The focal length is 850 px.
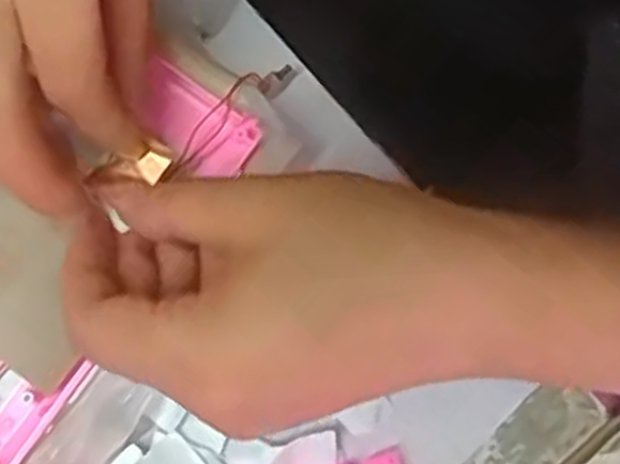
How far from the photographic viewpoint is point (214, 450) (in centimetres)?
33.4

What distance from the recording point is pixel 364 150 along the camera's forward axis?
36.2 cm

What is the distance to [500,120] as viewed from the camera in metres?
0.444

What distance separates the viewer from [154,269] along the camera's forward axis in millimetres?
281

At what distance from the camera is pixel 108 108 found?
254mm

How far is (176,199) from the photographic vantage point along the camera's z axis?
0.258 m

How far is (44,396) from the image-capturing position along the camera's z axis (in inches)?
11.71

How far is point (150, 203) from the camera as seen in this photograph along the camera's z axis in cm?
26.7

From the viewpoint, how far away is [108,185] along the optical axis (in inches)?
11.23
